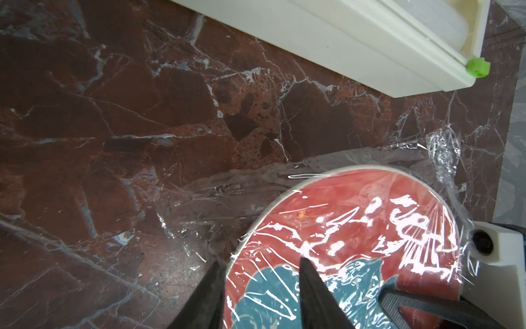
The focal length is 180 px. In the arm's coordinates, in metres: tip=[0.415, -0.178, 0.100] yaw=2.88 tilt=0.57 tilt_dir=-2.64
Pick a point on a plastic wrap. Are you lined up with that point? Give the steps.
Plastic wrap: at (368, 218)
Going straight down, the gripper lands at: (222, 213)
Error right in the picture: about 0.098 m
Error up in the picture: about 0.005 m (measured parallel to the ground, though from here the point appears below the landing spot)
Picture right, in the arm's axes = (cos(yaw), sin(yaw)) = (cos(2.88), sin(2.88)) = (-0.966, 0.259)
Picture up, in the arm's axes = (-sin(yaw), cos(yaw)) = (-0.259, -0.966)
Move = error right * picture right + error up * picture up = 0.098 * (-0.966, 0.259) + 0.005 * (-0.259, -0.966) = (-0.096, 0.021) m
New position = tip + move = (0.415, -0.178) + (-0.096, 0.021) = (0.319, -0.157) m
Distance to move = sqrt((-0.096)^2 + 0.021^2) = 0.098 m
Lined up (within 0.02 m)? 0.098 >= 0.02, so no
